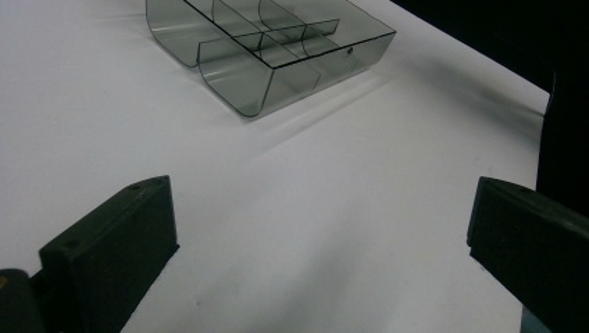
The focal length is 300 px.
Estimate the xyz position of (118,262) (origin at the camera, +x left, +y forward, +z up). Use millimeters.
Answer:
(37, 63, -20)

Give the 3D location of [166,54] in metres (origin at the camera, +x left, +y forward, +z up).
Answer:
(0.095, 0.222, 0.083)

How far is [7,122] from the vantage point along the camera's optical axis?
0.479ft

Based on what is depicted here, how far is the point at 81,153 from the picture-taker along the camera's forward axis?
149 mm

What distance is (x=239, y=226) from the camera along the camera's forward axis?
0.498ft

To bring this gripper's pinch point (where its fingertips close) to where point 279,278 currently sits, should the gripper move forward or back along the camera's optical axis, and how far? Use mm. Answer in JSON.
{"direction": "forward", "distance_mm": 28}

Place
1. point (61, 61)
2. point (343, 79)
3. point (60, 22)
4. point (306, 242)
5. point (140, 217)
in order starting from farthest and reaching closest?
point (343, 79)
point (60, 22)
point (61, 61)
point (306, 242)
point (140, 217)

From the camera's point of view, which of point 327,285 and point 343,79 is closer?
point 327,285

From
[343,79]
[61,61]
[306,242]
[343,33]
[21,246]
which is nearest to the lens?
[21,246]

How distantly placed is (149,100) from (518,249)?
0.194 metres

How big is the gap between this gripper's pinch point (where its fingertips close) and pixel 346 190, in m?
0.084

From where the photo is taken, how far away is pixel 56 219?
0.125 m

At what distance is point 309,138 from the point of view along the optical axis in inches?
8.47

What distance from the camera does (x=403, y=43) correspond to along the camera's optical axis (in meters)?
0.417

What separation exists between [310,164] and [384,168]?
6.0cm

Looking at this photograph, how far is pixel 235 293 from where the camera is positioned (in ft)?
0.428

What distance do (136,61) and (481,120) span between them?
344mm

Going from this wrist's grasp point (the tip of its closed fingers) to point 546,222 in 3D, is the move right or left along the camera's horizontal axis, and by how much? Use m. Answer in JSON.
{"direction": "right", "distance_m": 0.047}

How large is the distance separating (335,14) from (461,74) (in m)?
0.214

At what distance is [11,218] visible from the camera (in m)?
0.120

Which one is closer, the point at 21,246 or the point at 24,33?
the point at 21,246

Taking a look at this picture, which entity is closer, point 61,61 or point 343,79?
point 61,61

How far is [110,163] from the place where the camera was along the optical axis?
0.494 ft

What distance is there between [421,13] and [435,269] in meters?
0.540

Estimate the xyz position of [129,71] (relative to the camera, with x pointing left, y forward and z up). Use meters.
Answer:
(0.109, 0.198, 0.063)

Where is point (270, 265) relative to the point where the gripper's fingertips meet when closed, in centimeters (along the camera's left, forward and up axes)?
(2.1, 3.0, -4.0)
